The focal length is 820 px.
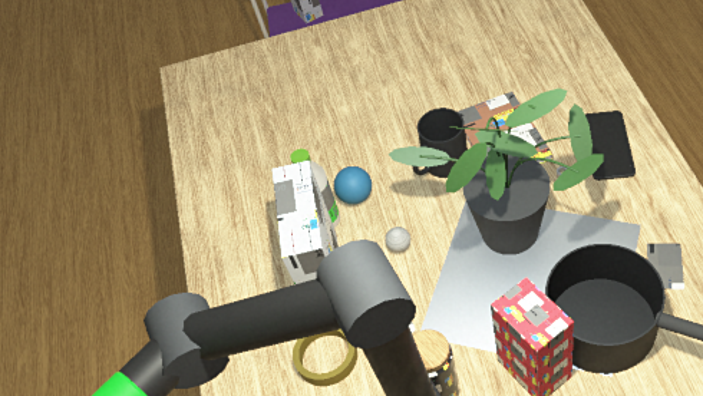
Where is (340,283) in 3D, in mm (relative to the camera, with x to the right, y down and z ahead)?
(-9, 81, 781)

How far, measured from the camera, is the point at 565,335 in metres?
1.05

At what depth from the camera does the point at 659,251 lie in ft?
4.14

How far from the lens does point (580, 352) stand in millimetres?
1126

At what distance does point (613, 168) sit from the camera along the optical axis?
4.499 feet

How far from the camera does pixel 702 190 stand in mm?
1316

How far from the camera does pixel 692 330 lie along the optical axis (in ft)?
3.48

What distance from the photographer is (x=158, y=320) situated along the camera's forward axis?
928 mm

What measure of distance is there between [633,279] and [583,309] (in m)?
0.09

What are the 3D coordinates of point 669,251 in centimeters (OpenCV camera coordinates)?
(50.7, 8.6, 125.7)

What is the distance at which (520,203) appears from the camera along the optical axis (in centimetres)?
122.6

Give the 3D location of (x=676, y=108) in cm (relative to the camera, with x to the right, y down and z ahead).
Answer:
(95.8, -26.7, 232.9)

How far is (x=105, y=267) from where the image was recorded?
238.7cm
